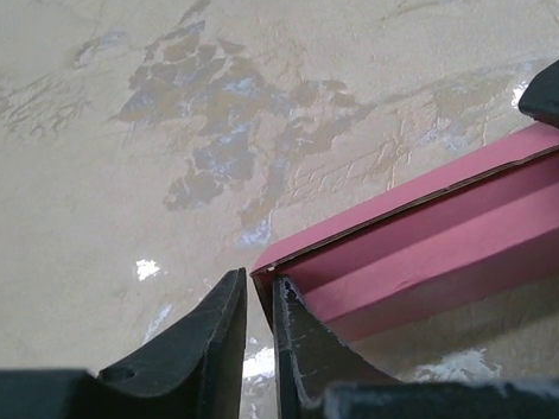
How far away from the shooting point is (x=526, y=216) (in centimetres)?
13.2

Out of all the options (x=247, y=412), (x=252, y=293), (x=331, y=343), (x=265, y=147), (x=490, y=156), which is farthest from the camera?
(x=265, y=147)

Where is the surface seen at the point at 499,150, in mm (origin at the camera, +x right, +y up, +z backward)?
(66, 18, -137)

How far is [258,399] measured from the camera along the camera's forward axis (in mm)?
216

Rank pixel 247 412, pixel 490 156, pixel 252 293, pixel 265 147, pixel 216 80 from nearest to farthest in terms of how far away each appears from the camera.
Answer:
1. pixel 490 156
2. pixel 247 412
3. pixel 252 293
4. pixel 265 147
5. pixel 216 80

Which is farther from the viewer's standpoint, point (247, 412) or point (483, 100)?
point (483, 100)

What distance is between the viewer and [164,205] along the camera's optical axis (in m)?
0.276

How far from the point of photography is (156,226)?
272 millimetres

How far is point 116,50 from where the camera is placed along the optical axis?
0.344 meters

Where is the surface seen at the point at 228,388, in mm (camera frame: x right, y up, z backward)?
(-11, -39, -101)

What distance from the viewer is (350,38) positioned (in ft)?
0.918

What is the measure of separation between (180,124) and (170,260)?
9.0cm

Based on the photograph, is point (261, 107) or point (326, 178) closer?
point (326, 178)

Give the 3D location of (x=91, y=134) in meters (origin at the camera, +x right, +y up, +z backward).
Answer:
(-0.129, 0.051, -0.319)

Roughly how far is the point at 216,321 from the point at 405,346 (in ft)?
0.424

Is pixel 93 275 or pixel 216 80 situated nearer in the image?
pixel 93 275

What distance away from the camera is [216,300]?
0.384 feet

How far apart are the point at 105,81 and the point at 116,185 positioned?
9.1 cm

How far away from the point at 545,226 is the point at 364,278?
54 mm

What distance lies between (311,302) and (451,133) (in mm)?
135

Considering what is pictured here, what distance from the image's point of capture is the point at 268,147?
0.268 meters

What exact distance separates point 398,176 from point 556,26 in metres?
0.116

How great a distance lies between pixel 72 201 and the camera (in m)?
0.301
